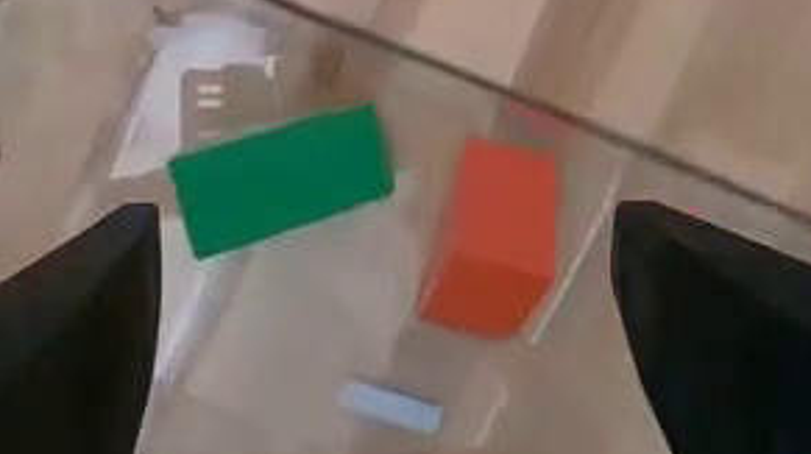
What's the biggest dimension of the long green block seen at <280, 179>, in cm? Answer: Approx. 6.7 centimeters.
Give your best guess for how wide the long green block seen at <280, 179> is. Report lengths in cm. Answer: Approx. 3.1 centimeters.
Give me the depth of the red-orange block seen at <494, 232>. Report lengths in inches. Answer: Approx. 9.9 inches.
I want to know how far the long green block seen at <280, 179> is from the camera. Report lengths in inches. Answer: Approx. 10.4 inches.
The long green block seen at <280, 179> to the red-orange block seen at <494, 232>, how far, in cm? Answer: Approx. 6.3 centimeters.
